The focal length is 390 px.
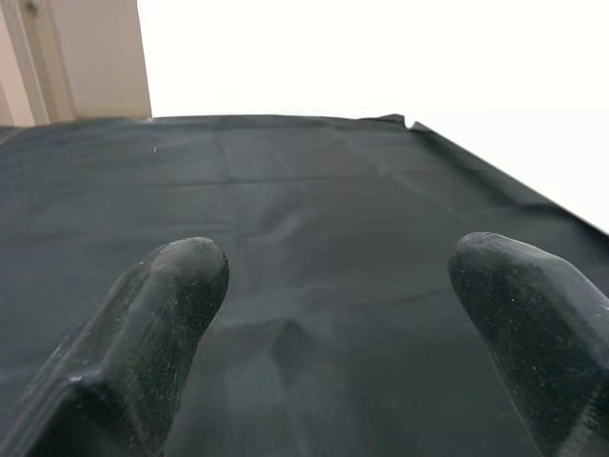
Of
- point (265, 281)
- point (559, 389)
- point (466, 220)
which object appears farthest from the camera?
point (466, 220)

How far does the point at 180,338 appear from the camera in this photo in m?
0.075

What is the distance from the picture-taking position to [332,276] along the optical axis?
0.897ft

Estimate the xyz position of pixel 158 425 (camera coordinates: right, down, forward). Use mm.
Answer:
(-26, 35, 68)

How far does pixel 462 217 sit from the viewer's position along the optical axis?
1.234 feet

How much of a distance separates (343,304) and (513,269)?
0.174 metres

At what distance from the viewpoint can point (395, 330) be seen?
0.225 metres

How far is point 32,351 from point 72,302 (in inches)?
1.55

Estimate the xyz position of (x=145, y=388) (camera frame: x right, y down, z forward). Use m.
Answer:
(-0.026, 0.026, 0.063)

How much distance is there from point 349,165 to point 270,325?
319mm

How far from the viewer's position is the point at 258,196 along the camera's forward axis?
397 mm

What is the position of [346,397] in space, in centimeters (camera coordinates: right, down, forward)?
(2.0, 8.1, 18.4)

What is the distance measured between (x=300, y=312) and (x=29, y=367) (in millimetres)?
140

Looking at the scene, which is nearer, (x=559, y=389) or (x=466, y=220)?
(x=559, y=389)

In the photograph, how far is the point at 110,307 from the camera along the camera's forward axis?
0.217 ft

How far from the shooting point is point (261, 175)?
0.447m

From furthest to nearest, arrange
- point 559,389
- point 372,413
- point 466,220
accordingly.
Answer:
point 466,220
point 372,413
point 559,389

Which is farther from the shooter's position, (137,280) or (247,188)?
(247,188)

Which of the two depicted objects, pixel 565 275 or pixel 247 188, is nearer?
pixel 565 275

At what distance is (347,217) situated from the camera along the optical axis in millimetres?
368

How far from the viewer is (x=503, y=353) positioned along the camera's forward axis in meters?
0.080

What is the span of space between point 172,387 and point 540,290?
0.070 m

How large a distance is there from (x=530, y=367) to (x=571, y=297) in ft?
0.052
